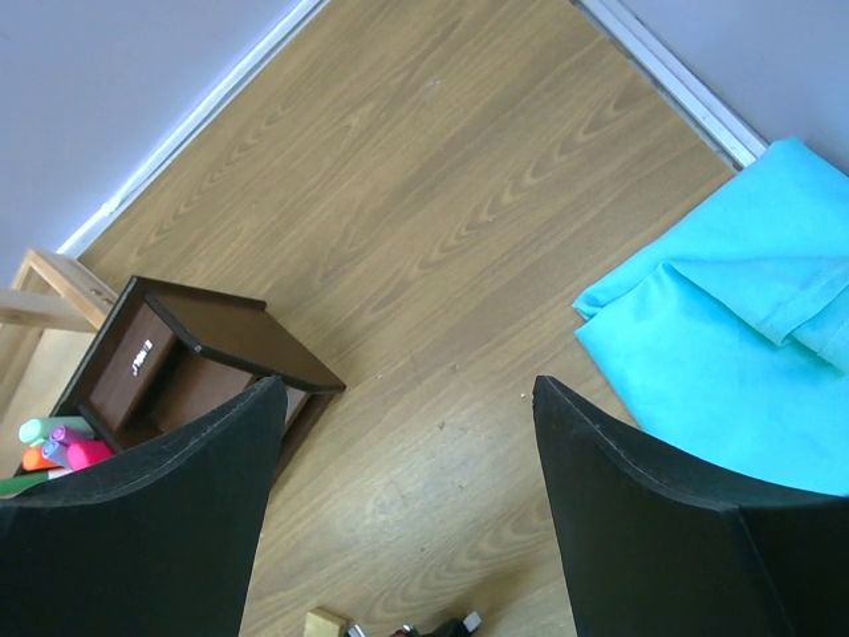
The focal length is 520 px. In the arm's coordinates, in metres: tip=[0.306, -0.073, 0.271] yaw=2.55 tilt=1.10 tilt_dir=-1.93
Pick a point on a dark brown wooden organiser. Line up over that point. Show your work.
Dark brown wooden organiser: at (154, 358)
Where the gripper would land: (567, 403)
Error right in the image ≈ -0.267 m
Error up in the image ≈ 0.034 m
Image right, in the arm's axes = (cos(yaw), sin(yaw)) = (cos(2.55), sin(2.55)) = (-0.830, 0.558)
Image up, in the arm's axes = (-sin(yaw), cos(yaw)) = (-0.558, -0.830)
Move = error right × image right + error up × image up = -0.267 × (-0.830, 0.558) + 0.034 × (-0.558, -0.830) = (0.203, -0.177) m
New position = tip + move = (0.306, -0.073) + (0.203, -0.177) = (0.509, -0.250) m
Length of the move = √(0.203² + (-0.177)²) = 0.269 m
Lined up before the move (within 0.02 m)? 0.269 ≥ 0.02, so no
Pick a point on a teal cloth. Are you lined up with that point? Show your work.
Teal cloth: at (718, 331)
Where the gripper would land: (567, 403)
Error right in the image ≈ 0.100 m
Error up in the image ≈ 0.043 m
Image right, in the arm's axes = (cos(yaw), sin(yaw)) = (cos(2.55), sin(2.55)) = (-0.830, 0.558)
Image up, in the arm's axes = (-sin(yaw), cos(yaw)) = (-0.558, -0.830)
Move = error right × image right + error up × image up = 0.100 × (-0.830, 0.558) + 0.043 × (-0.558, -0.830) = (-0.107, 0.020) m
New position = tip + move = (0.306, -0.073) + (-0.107, 0.020) = (0.199, -0.053) m
Length of the move = √((-0.107)² + 0.020²) = 0.109 m
Lined up (within 0.02 m)? 0.109 ≥ 0.02, so no
